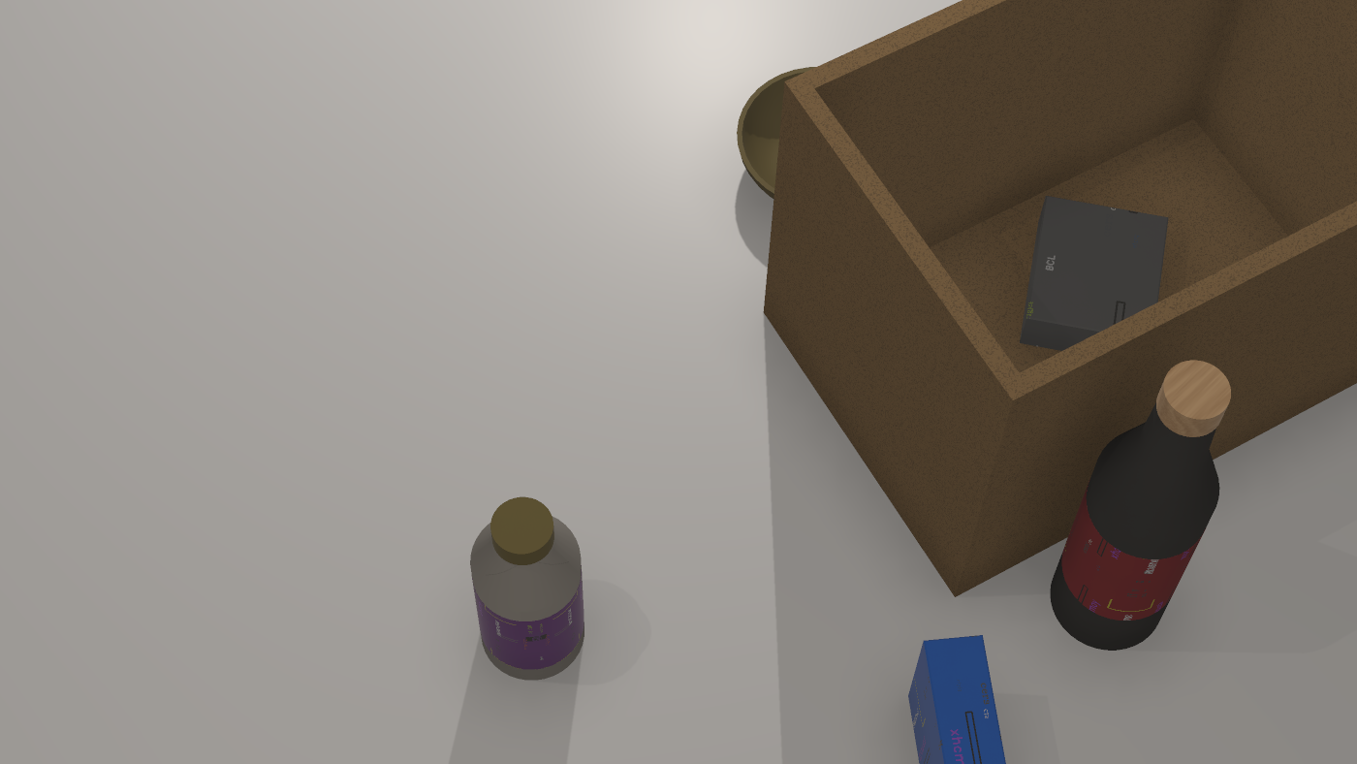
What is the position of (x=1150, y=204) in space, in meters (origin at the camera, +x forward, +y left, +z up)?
(1.363, -0.273, 0.103)

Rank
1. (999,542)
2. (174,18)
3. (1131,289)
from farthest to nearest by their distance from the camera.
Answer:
1. (174,18)
2. (1131,289)
3. (999,542)

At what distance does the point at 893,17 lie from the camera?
1429 millimetres

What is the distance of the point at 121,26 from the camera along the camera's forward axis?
1417 millimetres

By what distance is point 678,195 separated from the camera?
53.74 inches

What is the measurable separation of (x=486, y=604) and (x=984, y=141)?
373 millimetres

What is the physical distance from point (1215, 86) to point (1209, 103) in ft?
0.055

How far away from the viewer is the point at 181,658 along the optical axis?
1222 millimetres

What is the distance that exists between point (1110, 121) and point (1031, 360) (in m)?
0.146

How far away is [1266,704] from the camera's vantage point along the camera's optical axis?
4.000 feet

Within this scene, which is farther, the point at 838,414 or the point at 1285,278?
the point at 838,414

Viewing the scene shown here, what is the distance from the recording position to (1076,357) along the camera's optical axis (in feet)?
3.490

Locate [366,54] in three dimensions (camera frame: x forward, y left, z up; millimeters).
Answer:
(1410, 187, 196)

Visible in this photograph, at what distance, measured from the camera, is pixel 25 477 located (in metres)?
1.271

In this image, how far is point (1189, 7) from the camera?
127.1 cm

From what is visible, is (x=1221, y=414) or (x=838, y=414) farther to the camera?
(x=838, y=414)

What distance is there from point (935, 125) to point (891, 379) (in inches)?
5.62
